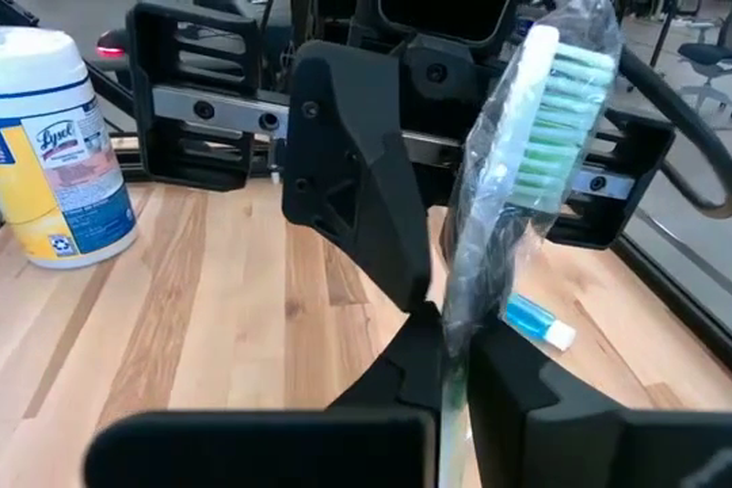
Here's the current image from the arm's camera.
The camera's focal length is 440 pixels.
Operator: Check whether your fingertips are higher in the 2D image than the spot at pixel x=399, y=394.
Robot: yes
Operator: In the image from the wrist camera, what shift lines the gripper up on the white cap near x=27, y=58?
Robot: 12.8 in left; 2.9 in up
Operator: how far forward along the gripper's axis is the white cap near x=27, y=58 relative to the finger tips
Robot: around 11.6 in
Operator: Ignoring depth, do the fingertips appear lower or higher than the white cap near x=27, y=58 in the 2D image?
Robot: lower
